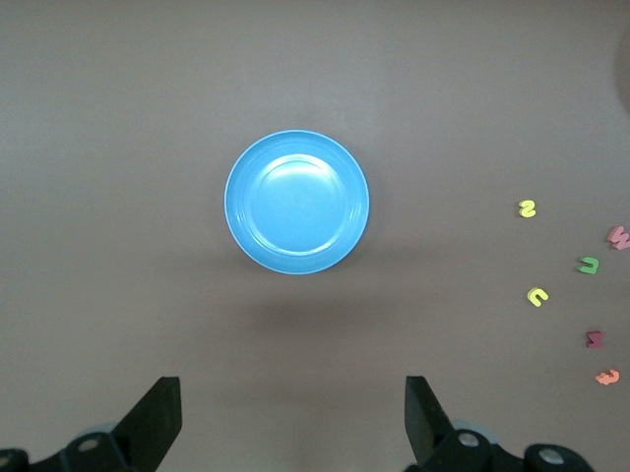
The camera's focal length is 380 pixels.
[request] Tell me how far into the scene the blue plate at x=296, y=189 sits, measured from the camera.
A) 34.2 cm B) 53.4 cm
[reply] B
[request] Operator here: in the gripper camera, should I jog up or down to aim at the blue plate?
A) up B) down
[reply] A
